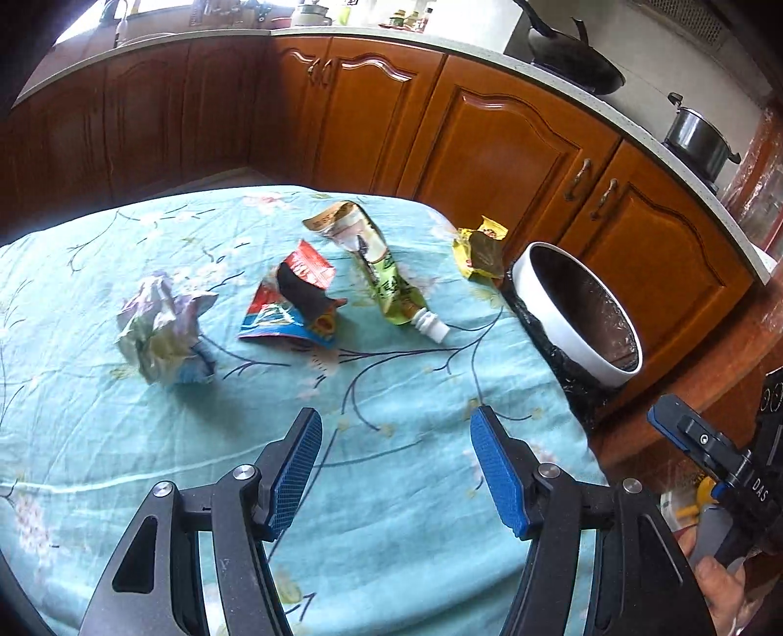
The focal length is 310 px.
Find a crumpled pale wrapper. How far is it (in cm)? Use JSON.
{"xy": [162, 333], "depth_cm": 11.5}
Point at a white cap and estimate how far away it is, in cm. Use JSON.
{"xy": [431, 326], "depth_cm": 22.1}
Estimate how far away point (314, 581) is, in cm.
10.8
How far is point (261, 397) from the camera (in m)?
0.164
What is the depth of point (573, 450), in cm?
19.8
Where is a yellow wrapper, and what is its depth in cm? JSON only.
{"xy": [480, 249], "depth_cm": 27.6}
